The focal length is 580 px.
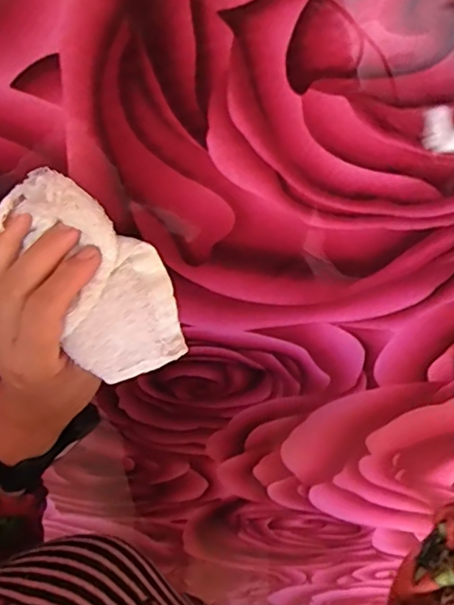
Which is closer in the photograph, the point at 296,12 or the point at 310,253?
the point at 296,12

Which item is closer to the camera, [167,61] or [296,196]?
[167,61]

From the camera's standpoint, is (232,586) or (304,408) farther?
(232,586)

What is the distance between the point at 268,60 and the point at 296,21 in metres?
0.020

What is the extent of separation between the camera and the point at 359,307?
0.394 m

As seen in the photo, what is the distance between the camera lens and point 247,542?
2.603 feet

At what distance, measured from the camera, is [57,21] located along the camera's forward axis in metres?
0.251

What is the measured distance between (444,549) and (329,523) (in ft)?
1.331

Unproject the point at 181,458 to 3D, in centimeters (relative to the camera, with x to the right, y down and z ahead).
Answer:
(-4.8, 16.2, 60.0)

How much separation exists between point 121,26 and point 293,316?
0.222 metres

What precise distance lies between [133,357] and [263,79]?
0.546ft

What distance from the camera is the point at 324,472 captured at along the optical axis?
0.608m

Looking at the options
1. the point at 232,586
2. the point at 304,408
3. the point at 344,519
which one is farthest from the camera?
the point at 232,586

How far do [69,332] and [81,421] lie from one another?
4.79 inches

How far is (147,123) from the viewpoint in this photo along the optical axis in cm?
28.5

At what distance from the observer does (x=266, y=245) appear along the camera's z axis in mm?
352

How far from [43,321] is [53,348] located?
19 millimetres

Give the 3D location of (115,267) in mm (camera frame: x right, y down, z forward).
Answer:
(-65, -20, 335)

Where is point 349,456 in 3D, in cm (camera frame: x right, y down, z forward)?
(11.9, 15.0, 57.2)

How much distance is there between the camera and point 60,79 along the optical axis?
274mm

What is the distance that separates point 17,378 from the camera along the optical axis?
0.334 meters

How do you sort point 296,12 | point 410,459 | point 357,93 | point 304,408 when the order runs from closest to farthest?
point 296,12, point 357,93, point 304,408, point 410,459

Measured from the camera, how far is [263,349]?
438mm
